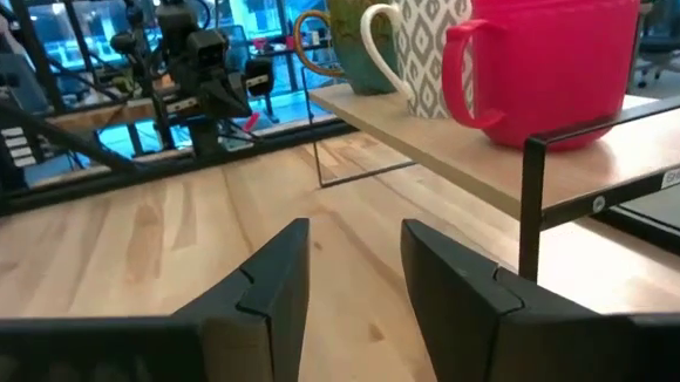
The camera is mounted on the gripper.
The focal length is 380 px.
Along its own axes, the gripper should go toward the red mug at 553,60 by 11 centimetres right and 4 centimetres up.
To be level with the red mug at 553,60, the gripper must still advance 11 centimetres.
